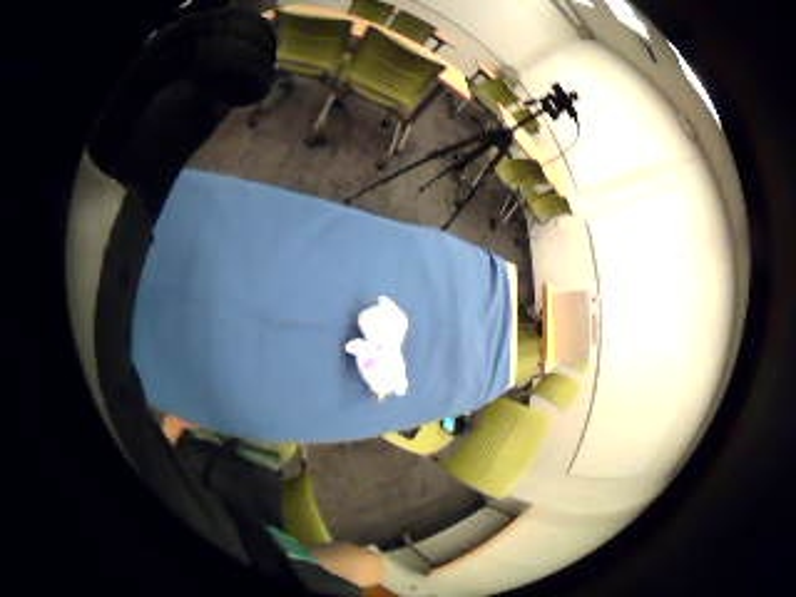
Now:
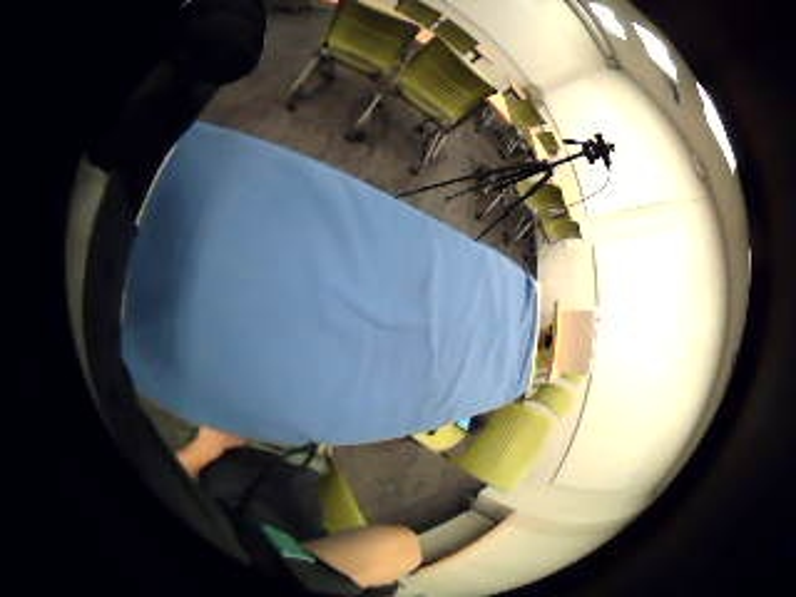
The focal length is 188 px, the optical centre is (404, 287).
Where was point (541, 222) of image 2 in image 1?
[527, 202]
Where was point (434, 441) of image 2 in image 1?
[415, 446]
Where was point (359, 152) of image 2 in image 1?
[321, 155]
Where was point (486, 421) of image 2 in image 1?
[474, 421]
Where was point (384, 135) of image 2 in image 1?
[346, 135]
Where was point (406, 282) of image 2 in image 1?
[302, 277]
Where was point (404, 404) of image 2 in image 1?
[317, 408]
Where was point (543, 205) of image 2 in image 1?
[527, 183]
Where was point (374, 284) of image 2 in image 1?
[265, 283]
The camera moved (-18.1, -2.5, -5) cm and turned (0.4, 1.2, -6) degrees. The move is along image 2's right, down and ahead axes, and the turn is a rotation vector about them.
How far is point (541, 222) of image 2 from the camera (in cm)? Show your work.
Same point in image 1: (527, 202)
Lens distortion: too large to triangulate
Depth ≈ 174.1 cm
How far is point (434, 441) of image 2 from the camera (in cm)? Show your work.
Same point in image 1: (415, 446)
Lens distortion: too large to triangulate
Depth ≈ 74.5 cm
